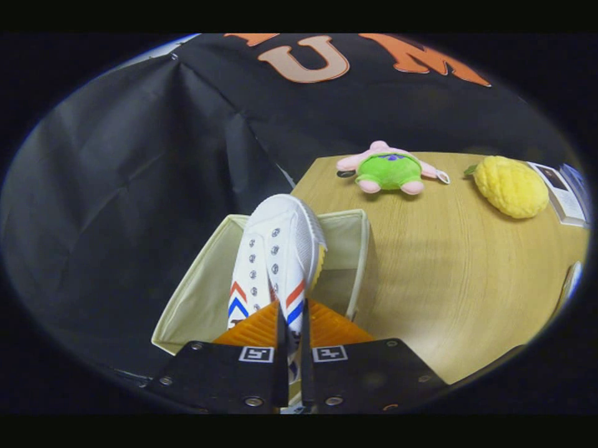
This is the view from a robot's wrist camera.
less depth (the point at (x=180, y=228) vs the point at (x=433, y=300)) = the point at (x=433, y=300)
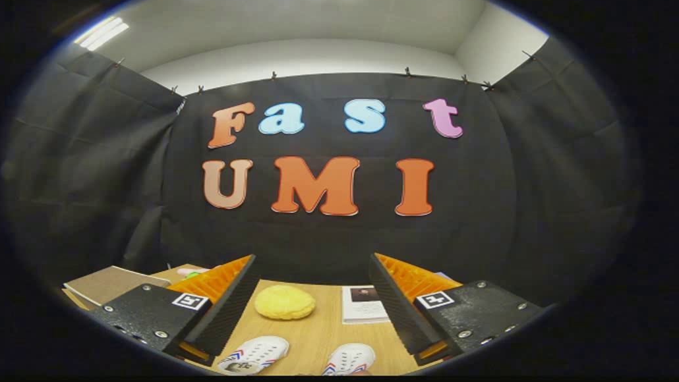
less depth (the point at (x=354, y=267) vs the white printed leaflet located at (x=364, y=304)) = the white printed leaflet located at (x=364, y=304)
